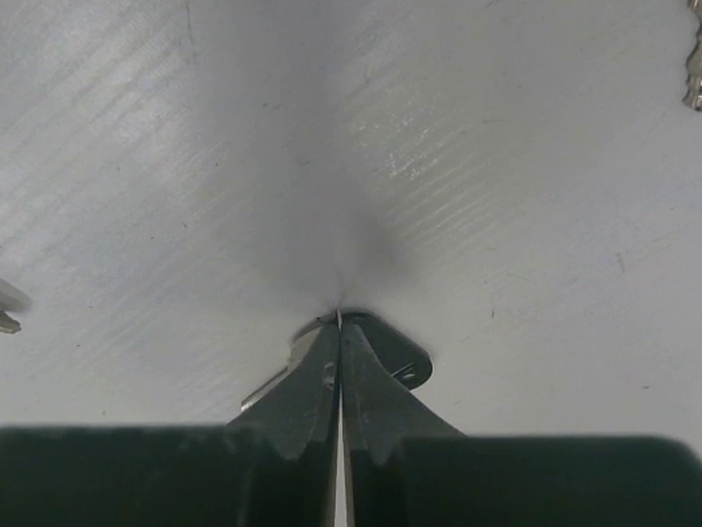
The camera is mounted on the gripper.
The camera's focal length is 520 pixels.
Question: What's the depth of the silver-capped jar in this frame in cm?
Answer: can't see any silver-capped jar

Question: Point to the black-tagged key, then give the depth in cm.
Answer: (402,356), 17.4 cm

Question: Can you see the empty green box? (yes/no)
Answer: no

